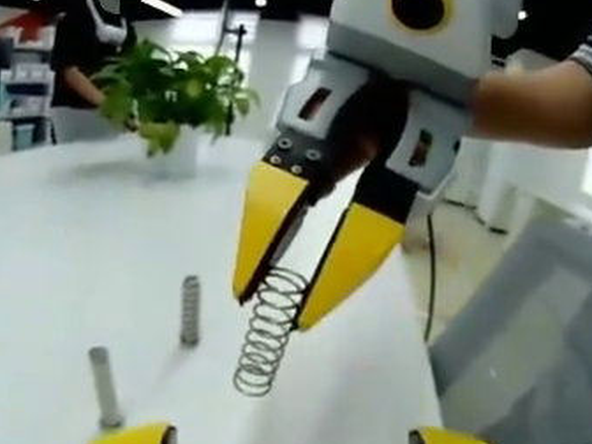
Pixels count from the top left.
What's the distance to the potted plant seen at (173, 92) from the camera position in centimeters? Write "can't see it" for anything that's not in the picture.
78.6 centimetres.

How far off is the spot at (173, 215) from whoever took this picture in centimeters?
58.8 centimetres.

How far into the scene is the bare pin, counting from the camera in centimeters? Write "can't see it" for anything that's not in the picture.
17.1 centimetres.

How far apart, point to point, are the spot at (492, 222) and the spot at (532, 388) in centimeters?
443.2 centimetres.

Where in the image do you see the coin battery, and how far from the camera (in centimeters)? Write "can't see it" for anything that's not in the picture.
can't see it

